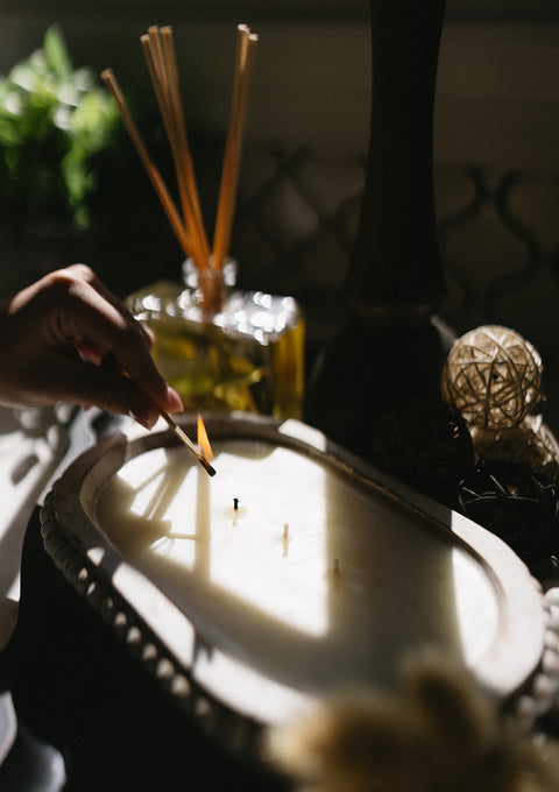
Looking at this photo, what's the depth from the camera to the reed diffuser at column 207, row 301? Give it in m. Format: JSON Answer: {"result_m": 0.651}
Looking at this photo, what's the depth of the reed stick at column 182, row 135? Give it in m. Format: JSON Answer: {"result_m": 0.595}
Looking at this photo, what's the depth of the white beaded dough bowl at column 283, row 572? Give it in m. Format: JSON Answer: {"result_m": 0.453}
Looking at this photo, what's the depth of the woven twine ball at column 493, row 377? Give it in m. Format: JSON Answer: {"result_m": 0.516}
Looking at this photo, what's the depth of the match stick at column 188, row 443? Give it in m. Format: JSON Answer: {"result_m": 0.495}
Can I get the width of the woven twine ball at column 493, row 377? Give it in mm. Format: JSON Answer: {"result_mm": 53}
